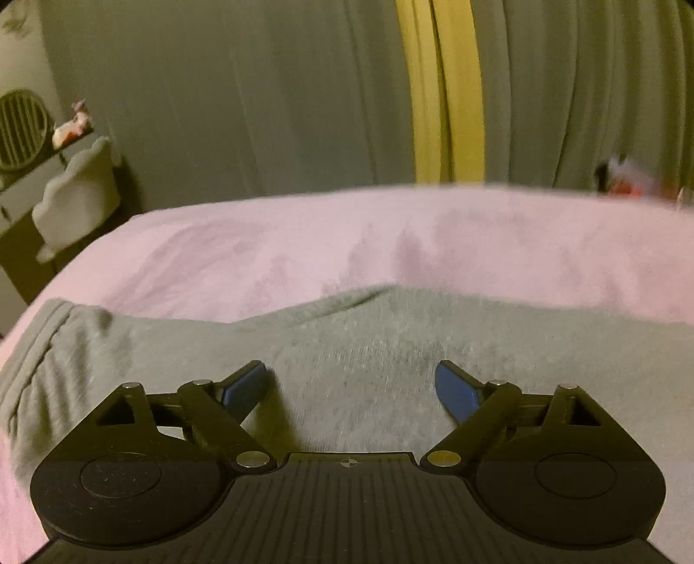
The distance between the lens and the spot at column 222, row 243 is 32 centimetres.
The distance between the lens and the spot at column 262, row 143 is 106 centimetres.
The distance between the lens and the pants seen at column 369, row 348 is 18 centimetres.
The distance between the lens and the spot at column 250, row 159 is 111 centimetres.
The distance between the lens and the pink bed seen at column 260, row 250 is 29 centimetres.
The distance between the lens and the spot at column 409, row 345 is 17 centimetres.
